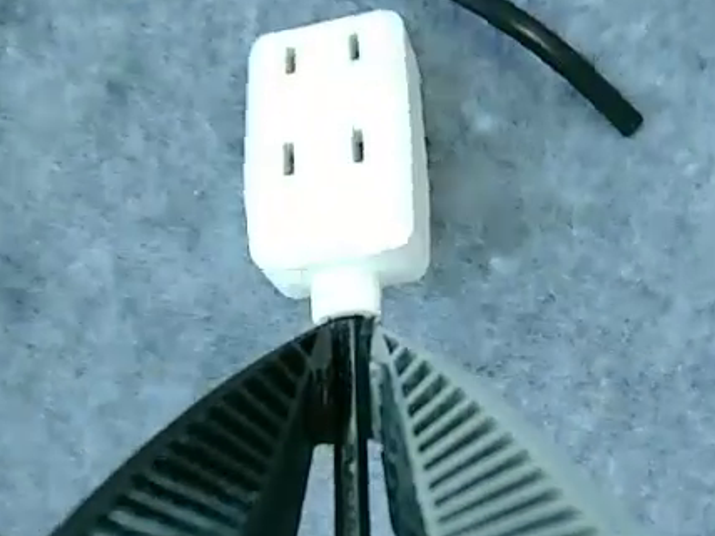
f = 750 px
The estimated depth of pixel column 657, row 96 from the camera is 15 cm.
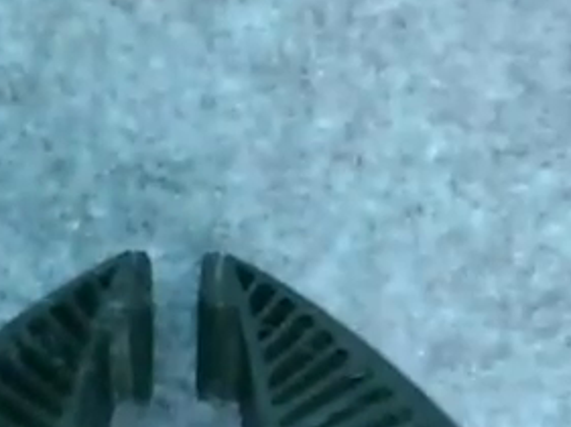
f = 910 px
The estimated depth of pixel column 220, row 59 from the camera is 12 cm.
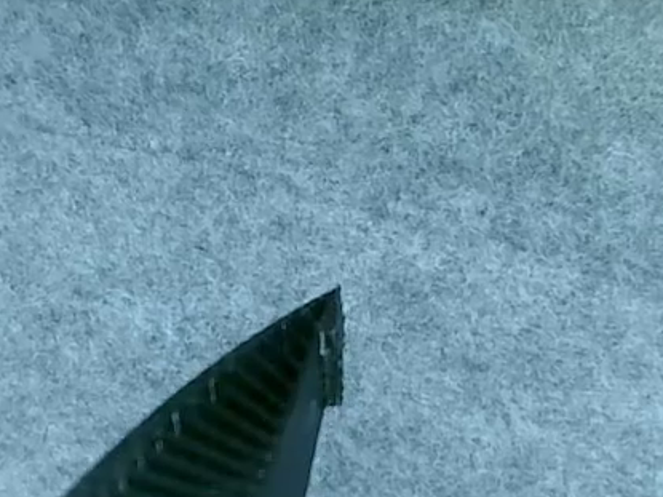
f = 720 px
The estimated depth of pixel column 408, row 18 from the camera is 18 cm.
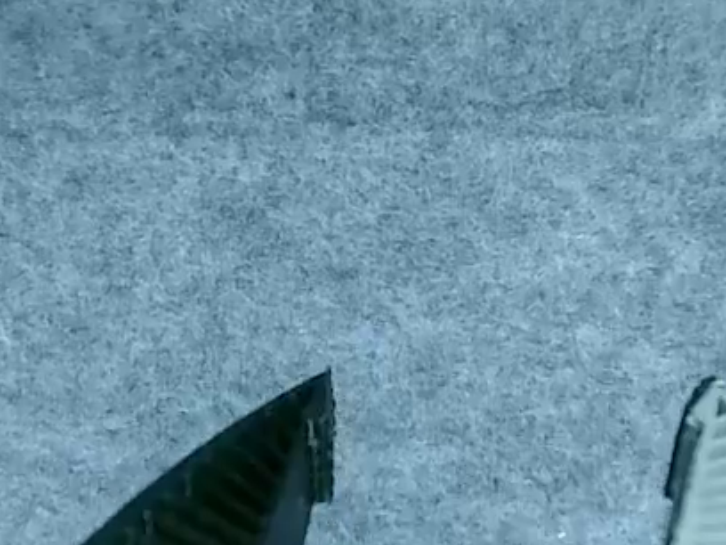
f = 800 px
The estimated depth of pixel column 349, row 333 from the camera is 19 cm.
